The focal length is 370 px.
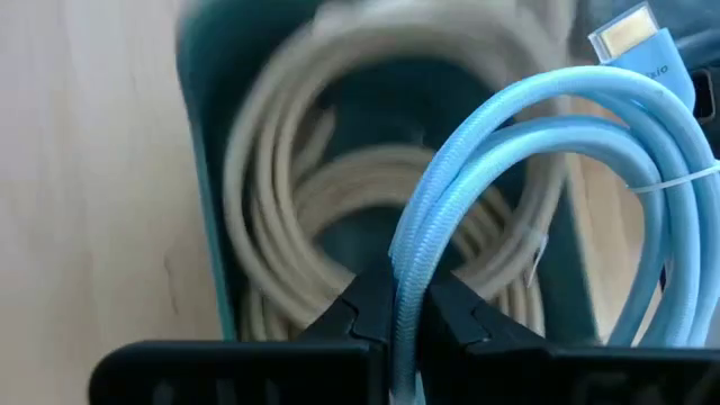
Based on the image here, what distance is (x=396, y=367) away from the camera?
0.269 feet

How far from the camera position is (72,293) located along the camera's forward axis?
13.9cm

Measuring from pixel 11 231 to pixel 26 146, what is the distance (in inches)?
1.27

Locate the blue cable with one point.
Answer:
[541,124]

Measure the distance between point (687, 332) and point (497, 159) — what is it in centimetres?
8.4

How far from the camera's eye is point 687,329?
4.33 inches

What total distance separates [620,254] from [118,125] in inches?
14.61

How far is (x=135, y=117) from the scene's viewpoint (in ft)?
0.51

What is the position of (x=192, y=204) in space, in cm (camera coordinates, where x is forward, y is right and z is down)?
(16.2, -7.6, -0.1)

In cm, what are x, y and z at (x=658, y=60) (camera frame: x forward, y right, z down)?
(10.8, 8.9, -4.4)

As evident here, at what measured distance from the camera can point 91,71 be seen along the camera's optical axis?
0.494 ft

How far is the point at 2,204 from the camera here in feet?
0.44

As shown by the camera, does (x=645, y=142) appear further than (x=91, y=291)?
No

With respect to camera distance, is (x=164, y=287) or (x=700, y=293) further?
(x=164, y=287)

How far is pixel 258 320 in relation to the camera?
0.15 meters

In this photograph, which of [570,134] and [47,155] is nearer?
[570,134]

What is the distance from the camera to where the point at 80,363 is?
0.450 ft

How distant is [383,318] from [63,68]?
0.549 ft
